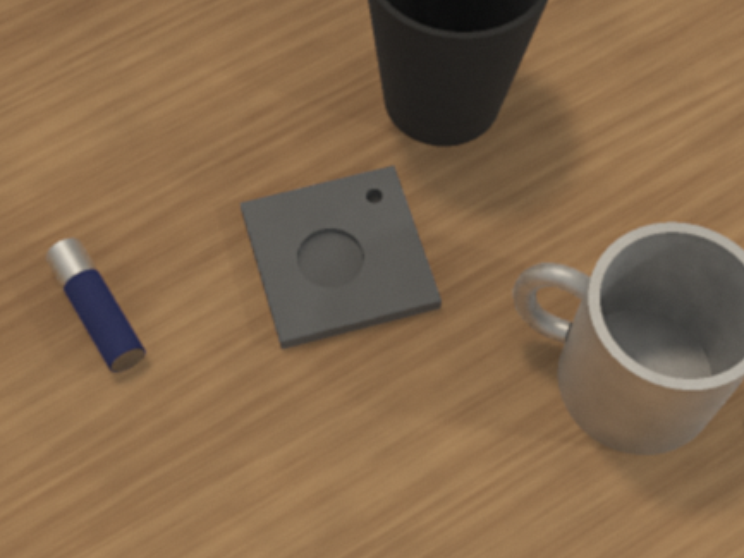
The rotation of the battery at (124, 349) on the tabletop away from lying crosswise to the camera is 58 degrees.
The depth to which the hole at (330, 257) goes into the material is 0.5 cm.
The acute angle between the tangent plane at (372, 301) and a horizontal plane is 0 degrees.
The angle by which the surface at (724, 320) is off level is 90 degrees.
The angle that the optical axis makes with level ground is 63 degrees.
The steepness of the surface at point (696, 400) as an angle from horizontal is 90 degrees.
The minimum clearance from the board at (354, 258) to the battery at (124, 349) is 5.9 cm.
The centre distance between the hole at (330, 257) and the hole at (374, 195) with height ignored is 3.9 cm.
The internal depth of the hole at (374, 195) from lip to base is 0.7 cm.
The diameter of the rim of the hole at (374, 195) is 0.8 cm.
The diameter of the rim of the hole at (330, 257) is 3.1 cm.
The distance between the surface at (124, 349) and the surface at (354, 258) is 11.6 cm.
